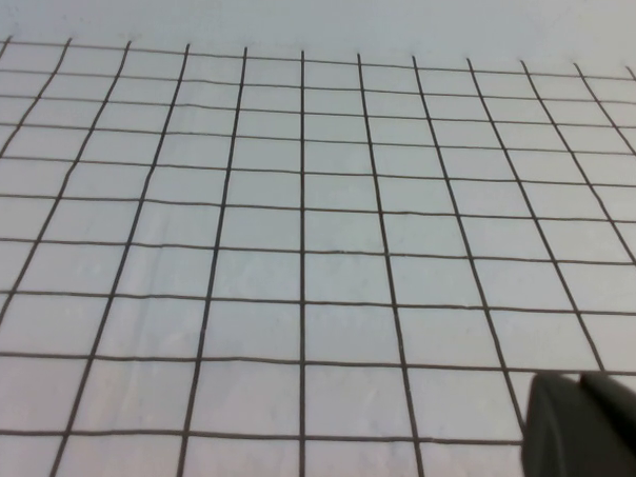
Query: Determine the distance from the point at x=457, y=201 to the point at x=620, y=421.
A: 72 millimeters
B: 339 millimeters
C: 156 millimeters
D: 33 millimeters
Result: B: 339 millimeters
Query: the camera and the point at x=623, y=352 less than 500 millimeters apart?
A: No
B: Yes
Result: B: Yes
Query: Tell me how far into the scene the point at x=82, y=403 sits, measured from the camera.
A: 286 millimeters
B: 792 millimeters
C: 476 millimeters
Result: A: 286 millimeters
Query: I need to know if the point at x=170, y=468 is closer than 500 millimeters to the camera.
A: No
B: Yes
Result: B: Yes
